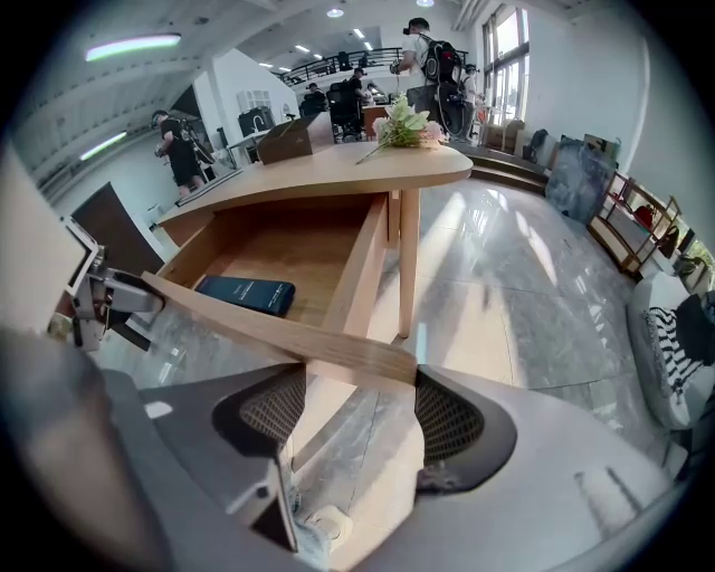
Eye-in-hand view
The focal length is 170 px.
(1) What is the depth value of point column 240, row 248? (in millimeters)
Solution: 292
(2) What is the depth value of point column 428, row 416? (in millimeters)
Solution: 83
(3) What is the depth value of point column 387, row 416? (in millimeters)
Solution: 359
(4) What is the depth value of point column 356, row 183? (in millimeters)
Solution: 164
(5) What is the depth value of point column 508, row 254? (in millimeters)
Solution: 684
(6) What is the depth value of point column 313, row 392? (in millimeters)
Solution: 413
